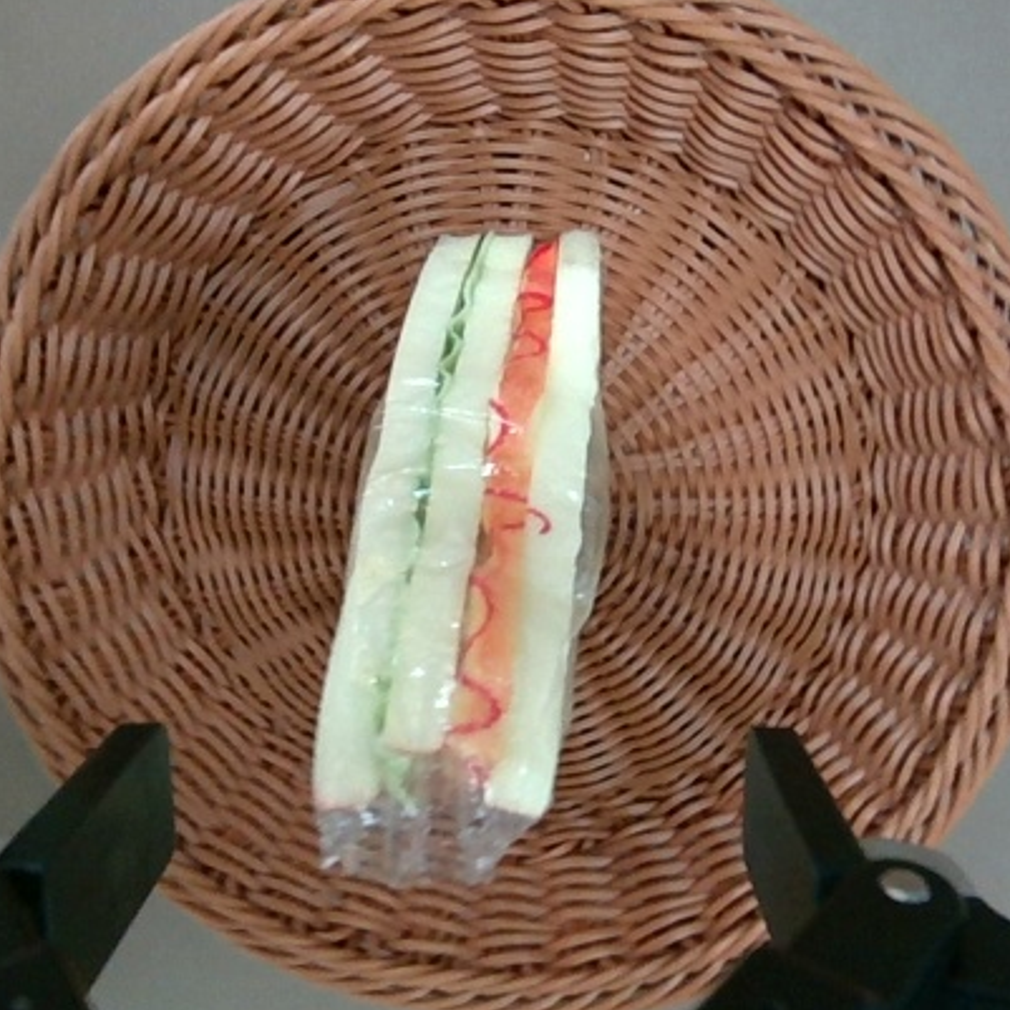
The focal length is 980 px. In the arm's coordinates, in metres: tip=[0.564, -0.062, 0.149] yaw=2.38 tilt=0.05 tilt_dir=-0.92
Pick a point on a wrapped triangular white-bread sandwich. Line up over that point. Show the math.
Wrapped triangular white-bread sandwich: at (469, 545)
Where the gripper would land: (485, 663)
Error right in the picture ≈ -0.004 m
Error up in the picture ≈ 0.019 m
Picture right, in the arm's axes = (cos(yaw), sin(yaw)) = (cos(2.38), sin(2.38)) = (-0.724, 0.690)
Picture up, in the arm's axes = (-sin(yaw), cos(yaw)) = (-0.690, -0.724)
Move = error right × picture right + error up × picture up = -0.004 × (-0.724, 0.690) + 0.019 × (-0.690, -0.724) = (-0.010, -0.017) m
Target = tip + move = (0.564, -0.062) + (-0.010, -0.017) = (0.554, -0.079) m
Length of the move = √((-0.010)² + (-0.017)²) = 0.01972 m
Already lined up (within 0.02 m)? 0.01972 < 0.02, so yes
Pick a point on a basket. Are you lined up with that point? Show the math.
Basket: at (230, 164)
Where the gripper would land: (485, 663)
Error right in the picture ≈ -0.075 m
Error up in the picture ≈ 0.108 m
Picture right, in the arm's axes = (cos(yaw), sin(yaw)) = (cos(2.38), sin(2.38)) = (-0.724, 0.690)
Picture up, in the arm's axes = (-sin(yaw), cos(yaw)) = (-0.690, -0.724)
Move = error right × picture right + error up × picture up = -0.075 × (-0.724, 0.690) + 0.108 × (-0.690, -0.724) = (-0.020, -0.130) m
Target = tip + move = (0.564, -0.062) + (-0.020, -0.130) = (0.544, -0.192) m
Length of the move = √((-0.020)² + (-0.130)²) = 0.132 m
Lined up (within 0.02 m)? 0.132 ≥ 0.02, so no
